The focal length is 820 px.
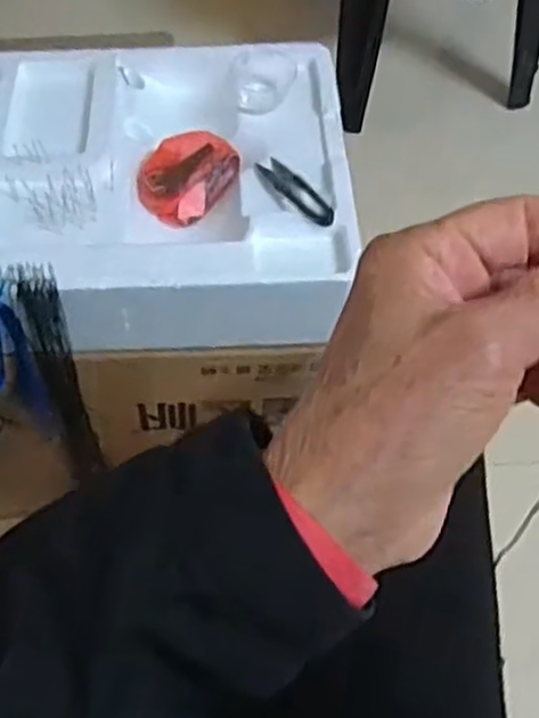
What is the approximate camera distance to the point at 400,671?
1.431 ft

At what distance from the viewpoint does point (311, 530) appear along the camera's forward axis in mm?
216

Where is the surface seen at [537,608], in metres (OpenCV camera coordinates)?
(0.159, 0.147, 0.512)

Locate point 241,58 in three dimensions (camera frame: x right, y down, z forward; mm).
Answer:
(-26, -279, 746)

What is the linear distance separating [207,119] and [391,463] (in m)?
0.61

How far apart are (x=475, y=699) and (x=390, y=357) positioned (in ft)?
1.09

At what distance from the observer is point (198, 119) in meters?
0.77

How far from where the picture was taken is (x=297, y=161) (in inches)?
27.20

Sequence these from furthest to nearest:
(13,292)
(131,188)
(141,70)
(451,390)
(141,70) → (131,188) → (13,292) → (451,390)

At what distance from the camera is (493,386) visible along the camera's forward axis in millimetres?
214

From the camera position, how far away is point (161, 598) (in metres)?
0.22

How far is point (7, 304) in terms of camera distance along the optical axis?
609 millimetres

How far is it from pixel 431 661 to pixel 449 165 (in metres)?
1.29

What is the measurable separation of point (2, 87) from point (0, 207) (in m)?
0.15

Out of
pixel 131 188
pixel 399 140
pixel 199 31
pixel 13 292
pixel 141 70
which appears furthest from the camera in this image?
pixel 199 31

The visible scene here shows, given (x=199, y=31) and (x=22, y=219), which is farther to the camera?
(x=199, y=31)

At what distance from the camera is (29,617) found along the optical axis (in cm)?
22.5

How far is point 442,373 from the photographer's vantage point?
211 millimetres

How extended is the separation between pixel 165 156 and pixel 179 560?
0.52 meters

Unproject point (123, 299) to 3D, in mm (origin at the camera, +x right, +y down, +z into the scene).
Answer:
(-112, -46, 625)

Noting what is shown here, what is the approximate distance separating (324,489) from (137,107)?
1.959 ft

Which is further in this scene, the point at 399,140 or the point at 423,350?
the point at 399,140

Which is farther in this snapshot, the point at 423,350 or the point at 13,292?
the point at 13,292
